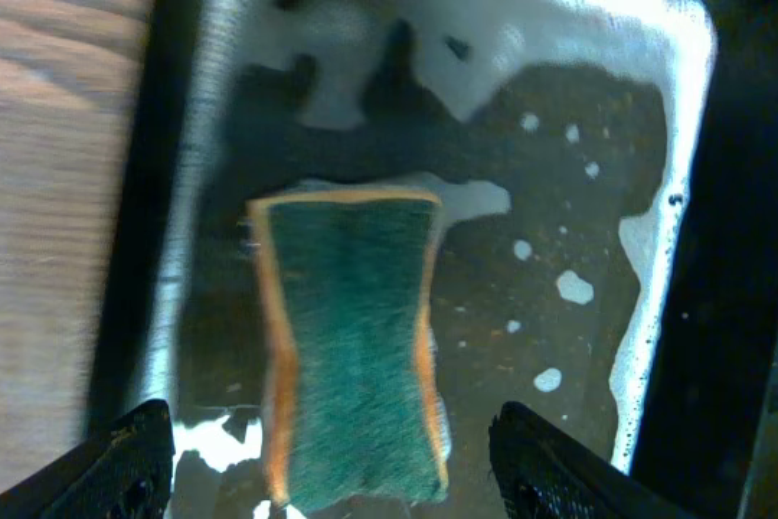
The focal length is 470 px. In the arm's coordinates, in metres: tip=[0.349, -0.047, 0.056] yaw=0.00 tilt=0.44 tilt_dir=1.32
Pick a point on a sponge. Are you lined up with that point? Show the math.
Sponge: pixel (356, 438)
Going straight down, the gripper lands at: (315, 376)
Offset right in the picture ~ 0.012 m
Offset up in the picture ~ -0.018 m
Picture right, in the arm's axes = (cos(yaw), sin(yaw)) = (cos(0.00), sin(0.00)) = (1.000, 0.000)
Picture up, in the arm's axes = (-sin(yaw), cos(yaw)) = (0.000, 1.000)
Move = offset right * picture right + offset up * picture up = 0.012 * (1.000, 0.000) + (-0.018) * (0.000, 1.000) = (0.012, -0.018) m
Goal = tip + move = (0.349, -0.047) + (0.012, -0.018) = (0.361, -0.065) m
Length of the move = sqrt(0.012**2 + (-0.018)**2) = 0.022 m
Lined up (within 0.02 m)? 0.022 >= 0.02, so no
